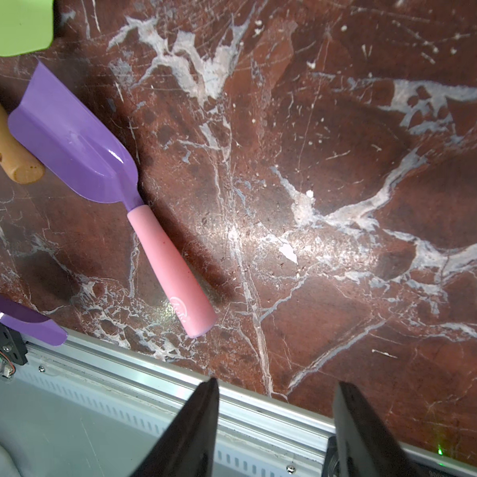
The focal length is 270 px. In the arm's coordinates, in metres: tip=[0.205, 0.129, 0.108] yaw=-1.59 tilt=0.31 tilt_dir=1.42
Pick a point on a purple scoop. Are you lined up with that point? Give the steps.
Purple scoop: at (57, 128)
Spot straight below the gripper: (322, 255)
Error right in the image ≈ -0.193 m
Error up in the image ≈ 0.073 m
Image right, in the arm's axes = (cos(yaw), sin(yaw)) = (cos(-1.59), sin(-1.59)) = (-0.019, -1.000)
Image up, in the arm's axes = (-sin(yaw), cos(yaw)) = (1.000, -0.019)
Move = error right × image right + error up × image up = -0.193 × (-0.019, -1.000) + 0.073 × (1.000, -0.019) = (0.077, 0.192) m
Goal = tip + move = (0.205, 0.129) + (0.077, 0.192) = (0.282, 0.321) m
Length of the move = √(0.077² + 0.192²) = 0.207 m
Lined up (within 0.02 m)? 0.207 ≥ 0.02, so no
